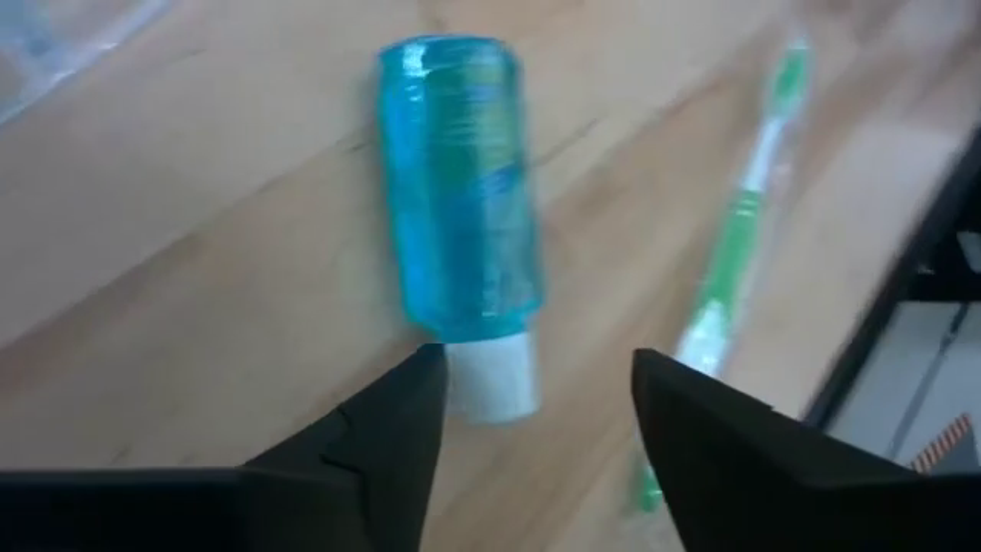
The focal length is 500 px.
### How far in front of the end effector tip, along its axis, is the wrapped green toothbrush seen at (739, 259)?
7.1 cm

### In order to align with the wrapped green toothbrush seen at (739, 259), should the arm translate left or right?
right

